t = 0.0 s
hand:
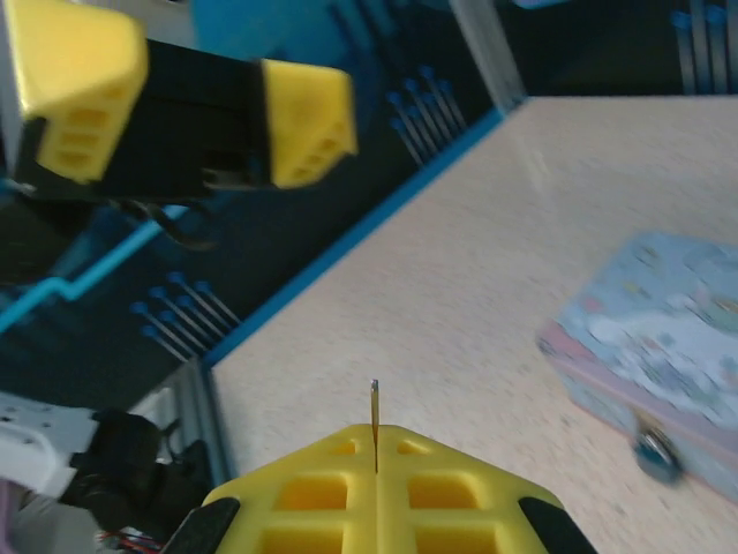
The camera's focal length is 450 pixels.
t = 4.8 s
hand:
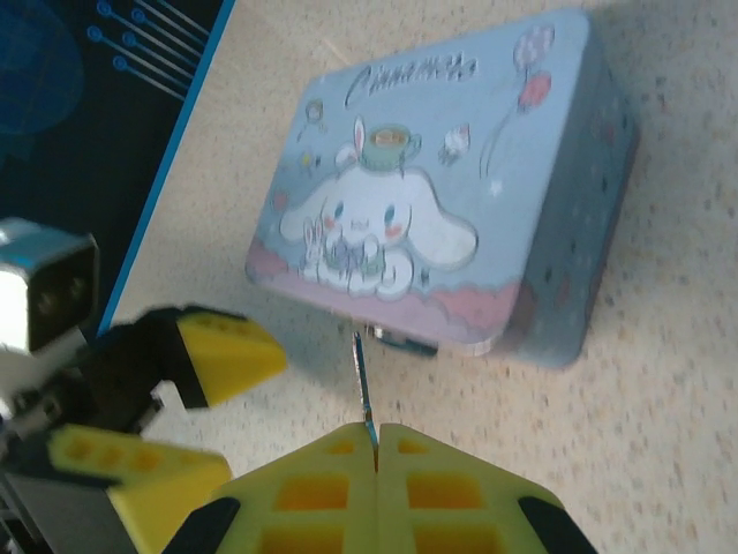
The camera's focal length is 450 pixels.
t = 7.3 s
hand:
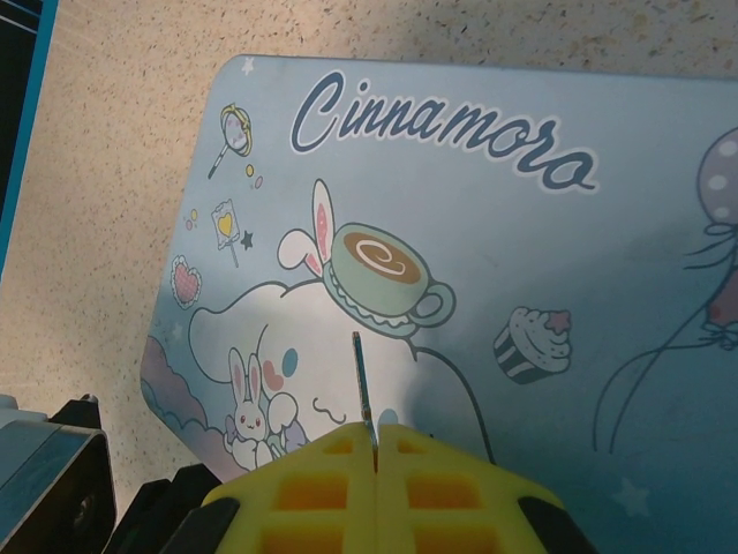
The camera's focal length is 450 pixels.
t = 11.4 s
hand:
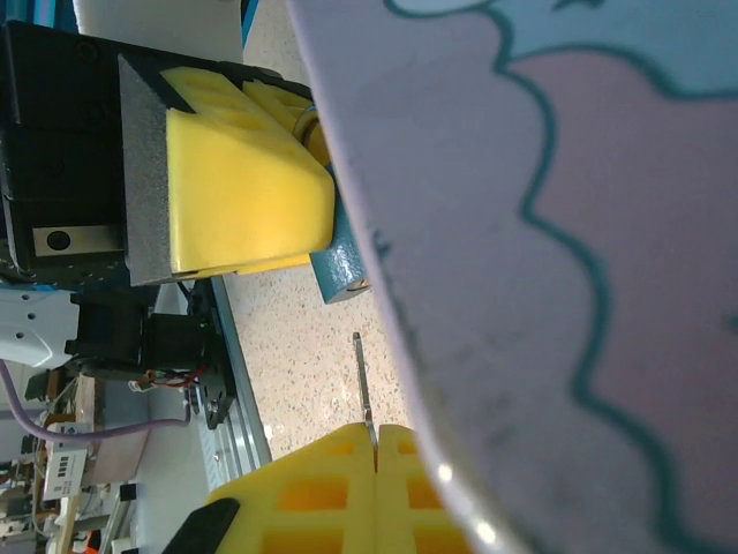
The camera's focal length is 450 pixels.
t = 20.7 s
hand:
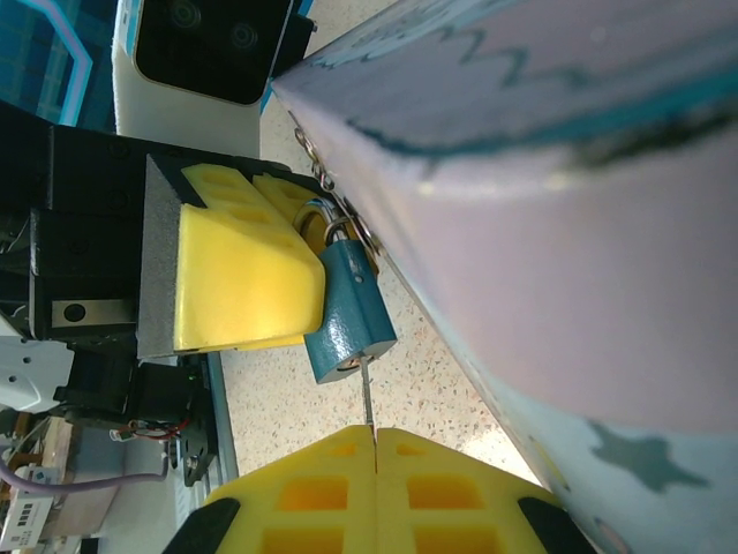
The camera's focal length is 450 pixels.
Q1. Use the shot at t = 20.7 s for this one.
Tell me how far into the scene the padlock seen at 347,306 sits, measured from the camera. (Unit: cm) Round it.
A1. The distance between the lens and the padlock seen at 347,306 is 10cm.

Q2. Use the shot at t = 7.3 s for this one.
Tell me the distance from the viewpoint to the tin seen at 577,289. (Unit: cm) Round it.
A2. The depth of the tin seen at 577,289 is 8cm.

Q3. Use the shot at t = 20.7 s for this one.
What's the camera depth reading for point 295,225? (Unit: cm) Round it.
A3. Along the camera's viewing axis, point 295,225 is 12cm out.

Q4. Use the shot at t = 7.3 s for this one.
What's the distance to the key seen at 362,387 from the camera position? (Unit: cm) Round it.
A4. From the look of it, the key seen at 362,387 is 10cm from the camera.

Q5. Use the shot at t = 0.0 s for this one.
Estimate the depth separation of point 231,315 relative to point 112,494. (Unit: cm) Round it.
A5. The depth of point 231,315 exceeds that of point 112,494 by 38cm.

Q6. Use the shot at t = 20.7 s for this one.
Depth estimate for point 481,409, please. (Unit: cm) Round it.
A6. Along the camera's viewing axis, point 481,409 is 21cm out.

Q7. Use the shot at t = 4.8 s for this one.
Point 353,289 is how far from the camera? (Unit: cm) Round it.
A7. The camera is separated from point 353,289 by 20cm.

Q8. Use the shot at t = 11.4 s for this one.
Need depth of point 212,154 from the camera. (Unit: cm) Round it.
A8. From where the picture was taken, point 212,154 is about 9cm away.

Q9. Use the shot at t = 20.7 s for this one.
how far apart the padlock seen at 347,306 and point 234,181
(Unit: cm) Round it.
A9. Straight-line distance, the padlock seen at 347,306 to point 234,181: 6cm.

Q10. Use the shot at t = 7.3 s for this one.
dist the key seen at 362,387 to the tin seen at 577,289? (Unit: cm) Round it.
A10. The actual distance between the key seen at 362,387 and the tin seen at 577,289 is close to 5cm.

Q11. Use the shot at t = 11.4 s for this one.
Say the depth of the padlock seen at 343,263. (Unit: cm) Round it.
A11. The padlock seen at 343,263 lies at roughly 9cm from the camera.

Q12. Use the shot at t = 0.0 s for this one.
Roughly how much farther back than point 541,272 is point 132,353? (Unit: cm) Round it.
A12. Relative to point 541,272, point 132,353 is further back by 25cm.

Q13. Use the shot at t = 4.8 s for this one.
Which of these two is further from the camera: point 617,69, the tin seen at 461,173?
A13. Measured from the camera, the farther of point 617,69 and the tin seen at 461,173 is point 617,69.

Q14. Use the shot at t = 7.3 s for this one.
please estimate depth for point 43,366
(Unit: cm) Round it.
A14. The camera sees point 43,366 at a depth of 41cm.

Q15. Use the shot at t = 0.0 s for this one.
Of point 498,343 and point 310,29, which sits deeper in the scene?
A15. Of point 498,343 and point 310,29, the one sitting further away is point 310,29.

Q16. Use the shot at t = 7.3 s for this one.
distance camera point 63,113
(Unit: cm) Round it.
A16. Along the camera's viewing axis, point 63,113 is 43cm out.

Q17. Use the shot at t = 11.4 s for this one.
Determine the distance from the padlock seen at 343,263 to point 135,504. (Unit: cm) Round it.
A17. distance from the padlock seen at 343,263 to point 135,504 is roughly 91cm

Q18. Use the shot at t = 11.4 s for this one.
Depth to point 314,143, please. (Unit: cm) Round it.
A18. The estimated depth of point 314,143 from the camera is 10cm.

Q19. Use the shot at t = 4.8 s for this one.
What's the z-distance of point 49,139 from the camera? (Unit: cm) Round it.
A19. The z-distance from the camera to point 49,139 is 61cm.

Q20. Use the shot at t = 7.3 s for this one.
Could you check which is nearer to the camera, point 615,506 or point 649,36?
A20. Comparing how far point 615,506 and point 649,36 are from the camera, the nearer is point 615,506.

